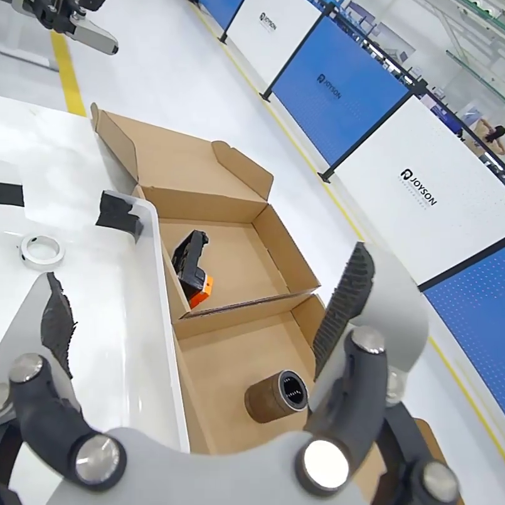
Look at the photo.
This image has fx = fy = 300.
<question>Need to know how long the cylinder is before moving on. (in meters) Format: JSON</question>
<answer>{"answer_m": 0.083}</answer>
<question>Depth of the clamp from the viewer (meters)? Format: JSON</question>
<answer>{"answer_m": 0.416}</answer>
